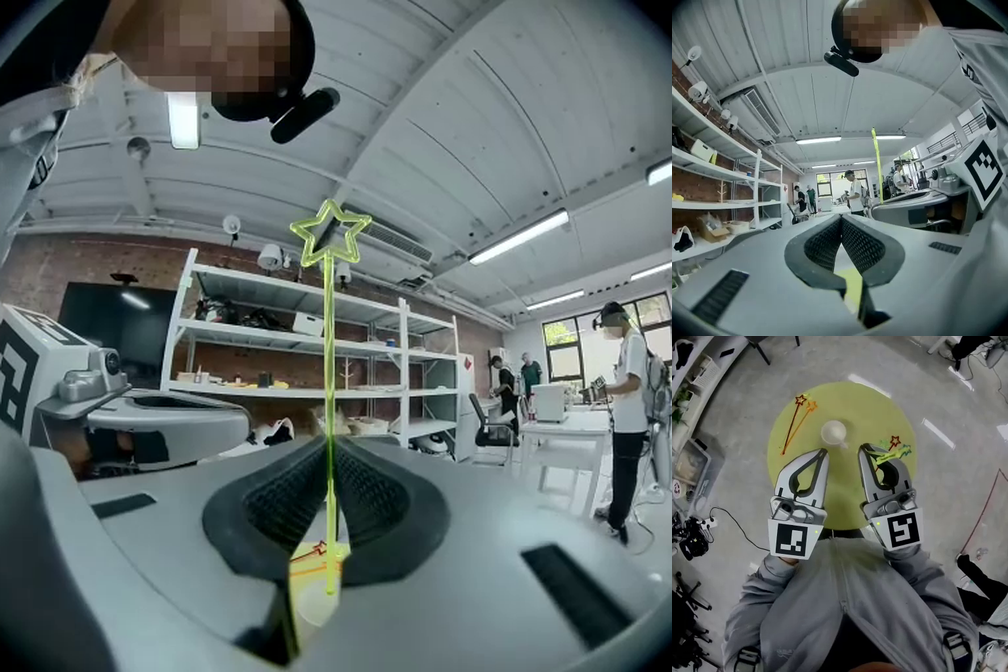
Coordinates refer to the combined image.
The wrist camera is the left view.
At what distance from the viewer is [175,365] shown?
1.616m

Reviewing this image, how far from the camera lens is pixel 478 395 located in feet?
13.191

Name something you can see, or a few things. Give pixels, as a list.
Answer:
- green stick (327,343)

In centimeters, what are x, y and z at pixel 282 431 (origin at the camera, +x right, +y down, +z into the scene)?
(-44.5, 80.4, 153.9)

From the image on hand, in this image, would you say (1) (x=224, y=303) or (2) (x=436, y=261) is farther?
(2) (x=436, y=261)

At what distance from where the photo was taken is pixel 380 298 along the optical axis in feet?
9.782

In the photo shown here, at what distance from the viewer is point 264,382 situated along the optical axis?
1544 mm

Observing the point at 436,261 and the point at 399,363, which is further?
the point at 436,261

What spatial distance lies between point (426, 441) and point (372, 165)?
3238 mm

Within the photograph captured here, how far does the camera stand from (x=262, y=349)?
82.41 inches

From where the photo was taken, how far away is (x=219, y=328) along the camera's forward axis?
1327 millimetres

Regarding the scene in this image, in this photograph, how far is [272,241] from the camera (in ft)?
7.389

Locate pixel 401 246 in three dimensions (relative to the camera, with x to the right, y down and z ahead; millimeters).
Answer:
(794, -1093, 2236)

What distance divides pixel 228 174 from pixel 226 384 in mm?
2045

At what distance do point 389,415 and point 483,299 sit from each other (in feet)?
12.066

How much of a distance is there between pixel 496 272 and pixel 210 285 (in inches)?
171.18

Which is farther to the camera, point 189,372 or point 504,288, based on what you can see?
point 504,288

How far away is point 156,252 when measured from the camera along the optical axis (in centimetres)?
171.0
